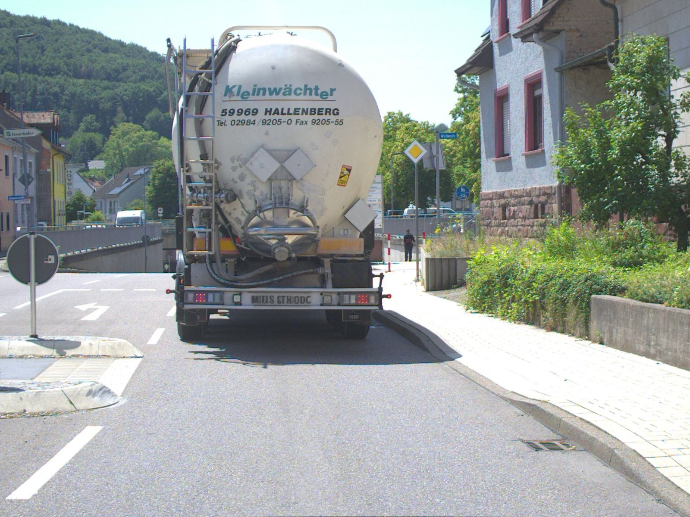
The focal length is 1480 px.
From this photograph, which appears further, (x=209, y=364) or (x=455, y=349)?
(x=455, y=349)

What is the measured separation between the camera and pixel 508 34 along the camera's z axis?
3624 centimetres

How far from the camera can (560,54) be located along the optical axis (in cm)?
3074

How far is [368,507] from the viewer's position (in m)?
7.93

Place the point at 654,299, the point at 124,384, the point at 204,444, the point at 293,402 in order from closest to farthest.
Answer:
the point at 204,444 < the point at 293,402 < the point at 124,384 < the point at 654,299

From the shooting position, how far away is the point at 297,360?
1660 centimetres

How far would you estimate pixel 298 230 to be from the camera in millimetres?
16395

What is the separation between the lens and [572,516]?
7.74 m

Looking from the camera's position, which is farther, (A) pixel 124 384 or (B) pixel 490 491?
(A) pixel 124 384

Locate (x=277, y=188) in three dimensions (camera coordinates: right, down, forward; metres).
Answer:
(-0.76, -0.78, 16.73)

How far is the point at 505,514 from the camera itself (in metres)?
7.66

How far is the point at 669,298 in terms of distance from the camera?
14.8 m

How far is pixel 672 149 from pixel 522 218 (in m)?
14.6

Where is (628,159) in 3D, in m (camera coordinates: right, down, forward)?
(3.92, -1.36, 20.43)

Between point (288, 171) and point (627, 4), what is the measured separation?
14.8m

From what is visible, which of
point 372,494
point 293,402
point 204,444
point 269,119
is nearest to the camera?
point 372,494

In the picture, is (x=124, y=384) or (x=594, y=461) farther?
(x=124, y=384)

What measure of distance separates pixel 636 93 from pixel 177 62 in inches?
426

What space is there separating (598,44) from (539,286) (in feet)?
36.4

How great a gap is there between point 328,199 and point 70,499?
9097mm

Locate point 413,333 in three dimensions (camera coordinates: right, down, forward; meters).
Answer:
(0.94, 1.03, 20.45)

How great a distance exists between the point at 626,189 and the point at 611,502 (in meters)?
13.0

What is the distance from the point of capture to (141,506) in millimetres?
7987
